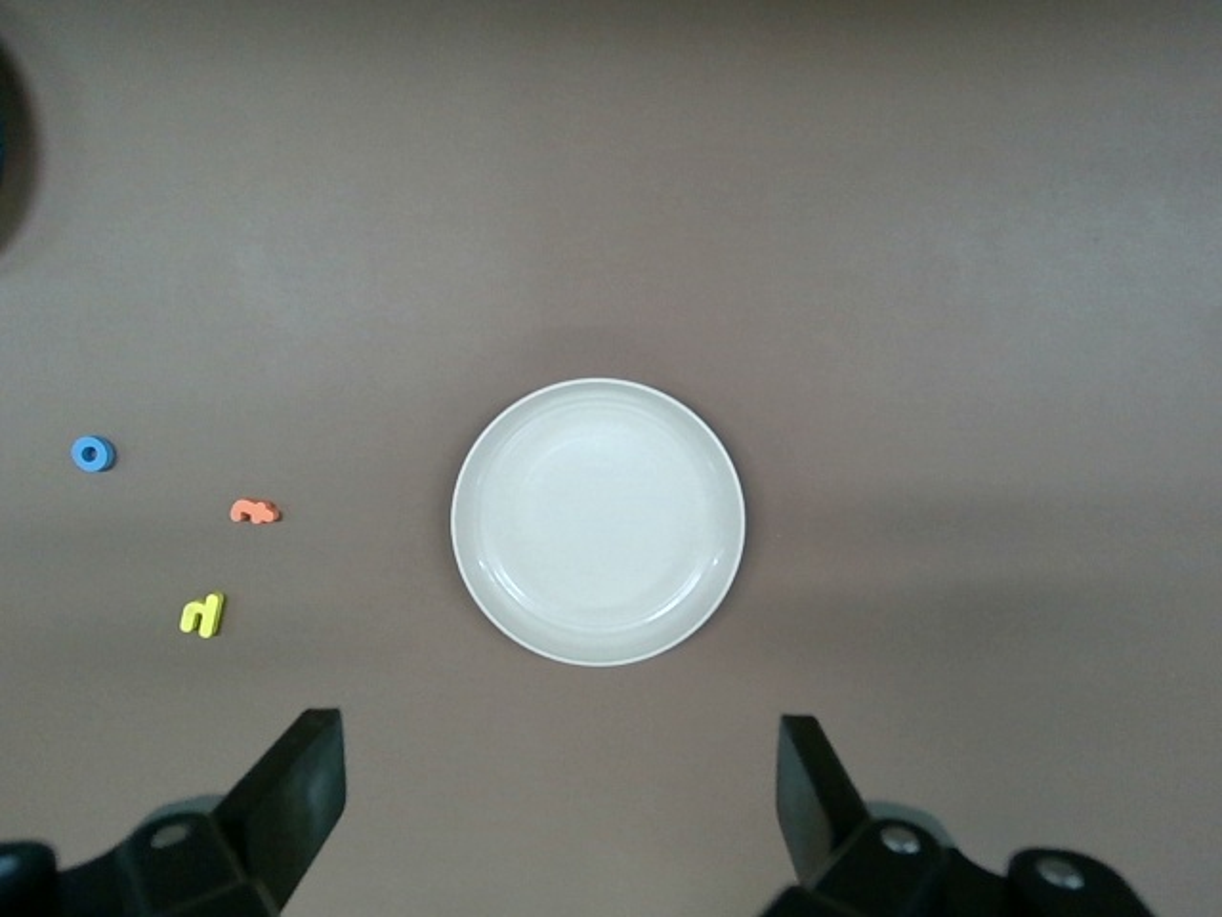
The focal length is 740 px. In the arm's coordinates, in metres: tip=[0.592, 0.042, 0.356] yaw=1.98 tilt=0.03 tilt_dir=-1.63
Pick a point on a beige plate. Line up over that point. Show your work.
Beige plate: pixel (596, 522)
Going straight down, the gripper lands at: (611, 496)
Offset right in the picture: about -0.010 m
Offset up in the picture: about -0.018 m
Picture right, in the arm's axes = (cos(yaw), sin(yaw)) = (cos(1.98), sin(1.98)) = (-0.398, 0.917)
Picture up, in the arm's axes = (-sin(yaw), cos(yaw)) = (-0.917, -0.398)
Move = offset right * picture right + offset up * picture up = -0.010 * (-0.398, 0.917) + (-0.018) * (-0.917, -0.398) = (0.020, -0.002) m
Goal = tip + move = (0.592, 0.042) + (0.020, -0.002) = (0.612, 0.040) m
Length of the move = sqrt(0.020^2 + (-0.002)^2) = 0.02010 m
Lined up before moving (within 0.02 m)? 0.02010 >= 0.02, so no
